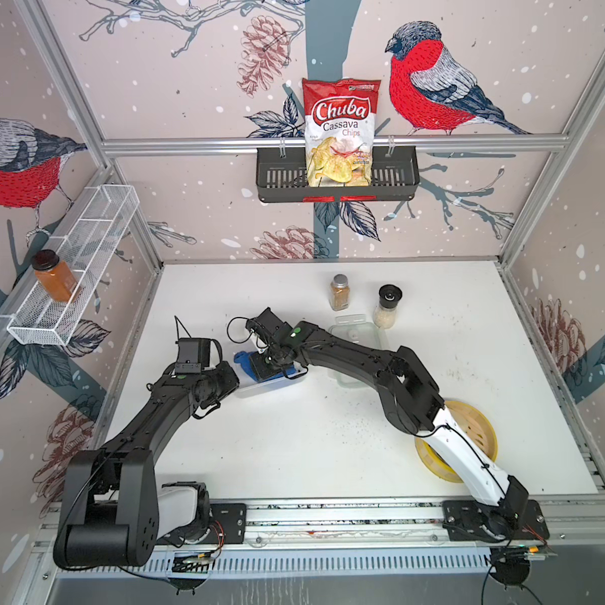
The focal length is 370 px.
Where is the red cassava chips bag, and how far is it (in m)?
(340, 115), 0.865 m
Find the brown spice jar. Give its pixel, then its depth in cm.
(340, 291), 104.0 cm
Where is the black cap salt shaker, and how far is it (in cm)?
(389, 295), 98.8 cm
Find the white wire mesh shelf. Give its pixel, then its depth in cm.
(86, 240), 85.3 cm
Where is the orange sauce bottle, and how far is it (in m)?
(54, 277), 0.672 m
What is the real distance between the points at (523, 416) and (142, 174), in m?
1.181
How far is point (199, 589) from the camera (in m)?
0.683
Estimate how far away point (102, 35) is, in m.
0.779
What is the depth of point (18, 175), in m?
0.719
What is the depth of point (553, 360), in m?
1.037
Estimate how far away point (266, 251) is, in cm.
125.7
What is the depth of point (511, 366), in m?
0.983
